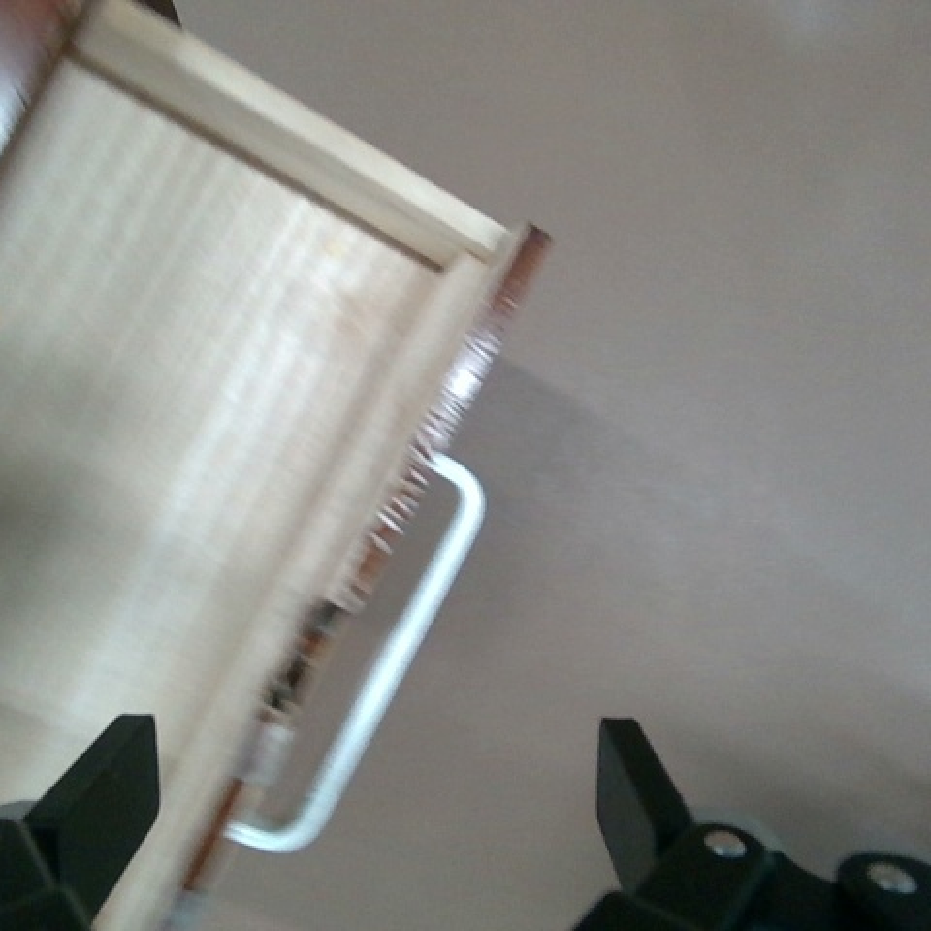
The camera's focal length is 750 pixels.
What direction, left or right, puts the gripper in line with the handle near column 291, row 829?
Left, as far as I can tell.
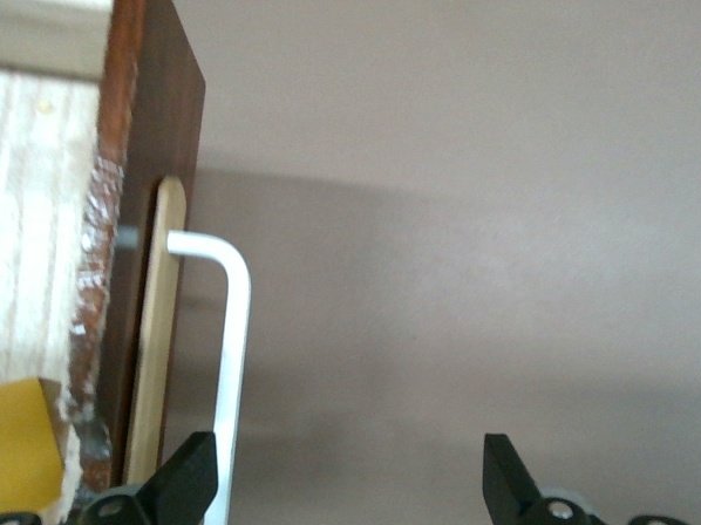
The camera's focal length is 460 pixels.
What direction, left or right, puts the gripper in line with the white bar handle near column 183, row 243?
Left, as far as I can tell.
